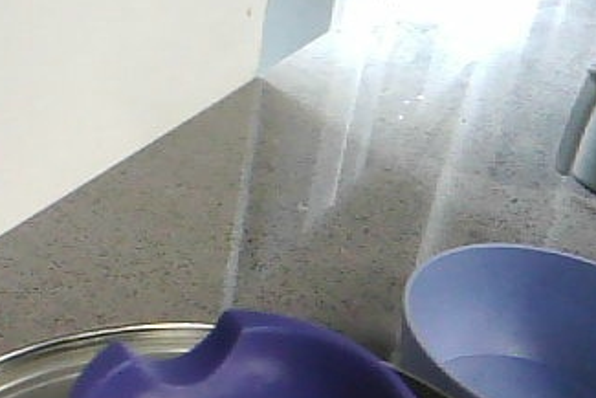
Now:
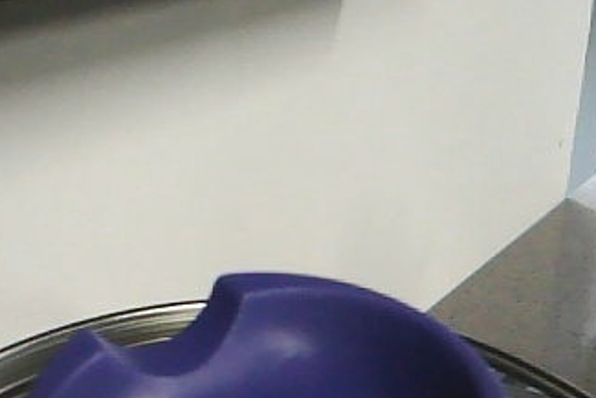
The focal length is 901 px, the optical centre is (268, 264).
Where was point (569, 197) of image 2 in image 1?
[261, 76]
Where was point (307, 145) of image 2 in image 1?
out of view
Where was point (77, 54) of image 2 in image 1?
out of view
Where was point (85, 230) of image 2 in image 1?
out of view
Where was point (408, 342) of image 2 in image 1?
moved
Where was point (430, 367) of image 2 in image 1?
moved
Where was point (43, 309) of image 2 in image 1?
out of view
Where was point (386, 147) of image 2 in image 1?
out of view
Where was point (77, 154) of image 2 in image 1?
out of view
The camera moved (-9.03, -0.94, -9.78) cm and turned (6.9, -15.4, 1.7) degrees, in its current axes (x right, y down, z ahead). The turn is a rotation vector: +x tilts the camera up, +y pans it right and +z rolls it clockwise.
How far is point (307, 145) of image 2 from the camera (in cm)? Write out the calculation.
In image 1: out of view, so can't triangulate
Depth ~ 50.0 cm
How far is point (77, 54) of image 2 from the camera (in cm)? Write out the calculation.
In image 1: out of view, so can't triangulate
Depth ~ 35.6 cm
